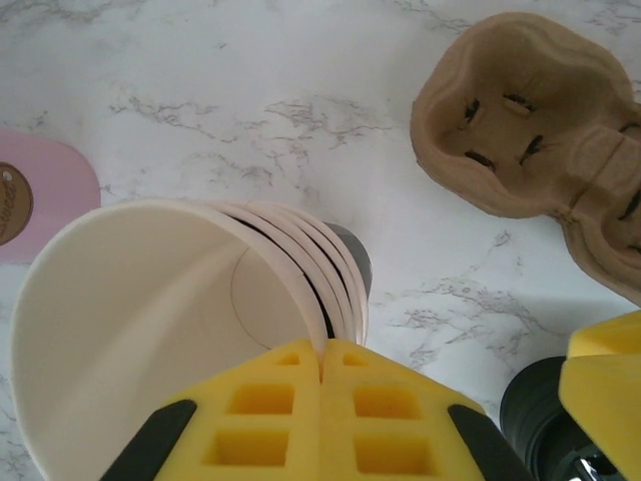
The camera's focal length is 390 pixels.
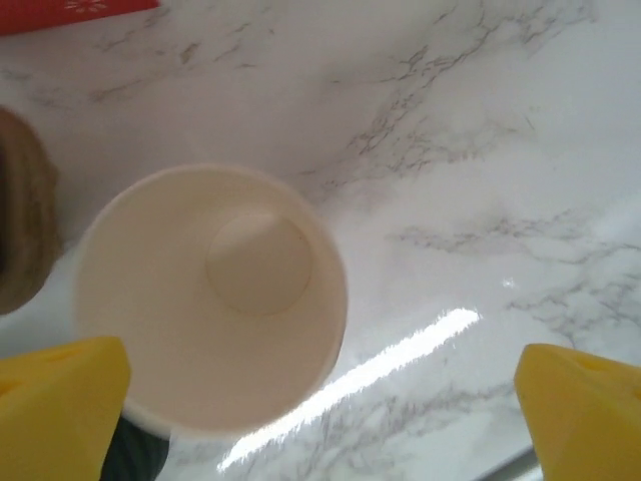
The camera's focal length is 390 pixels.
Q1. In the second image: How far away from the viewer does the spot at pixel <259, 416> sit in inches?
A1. Maybe 5 inches.

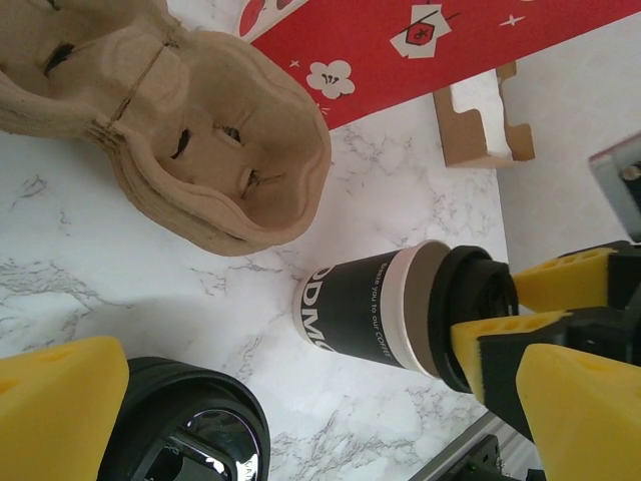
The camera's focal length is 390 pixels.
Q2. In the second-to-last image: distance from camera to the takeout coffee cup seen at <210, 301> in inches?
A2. That's 9 inches.

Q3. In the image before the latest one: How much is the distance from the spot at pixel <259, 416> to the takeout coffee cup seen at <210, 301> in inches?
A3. It comes to 4 inches.

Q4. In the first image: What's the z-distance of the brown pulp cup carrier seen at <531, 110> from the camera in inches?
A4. Maybe 10 inches.

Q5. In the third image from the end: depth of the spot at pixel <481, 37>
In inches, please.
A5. Roughly 9 inches.

